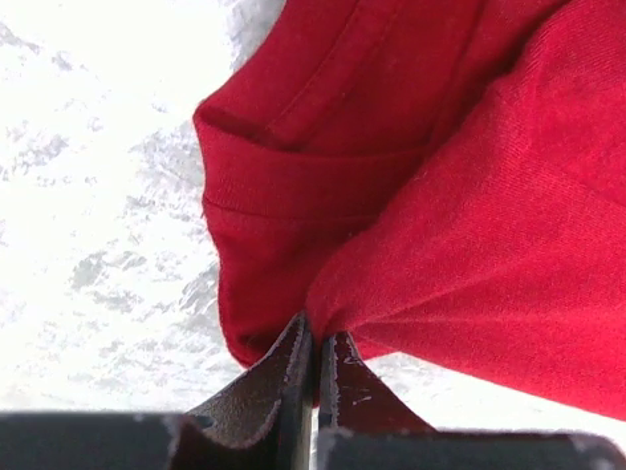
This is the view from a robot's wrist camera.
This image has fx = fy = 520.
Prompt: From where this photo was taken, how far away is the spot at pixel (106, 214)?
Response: 16.3 centimetres

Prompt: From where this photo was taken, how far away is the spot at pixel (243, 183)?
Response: 15.3 centimetres

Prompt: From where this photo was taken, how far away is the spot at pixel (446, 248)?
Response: 14.8 centimetres

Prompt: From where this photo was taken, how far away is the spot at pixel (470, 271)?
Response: 15.2 centimetres

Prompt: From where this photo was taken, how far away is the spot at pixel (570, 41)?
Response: 13.1 centimetres

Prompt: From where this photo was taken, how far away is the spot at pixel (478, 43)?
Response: 13.4 centimetres

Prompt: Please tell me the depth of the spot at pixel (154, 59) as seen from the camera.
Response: 13.8 centimetres

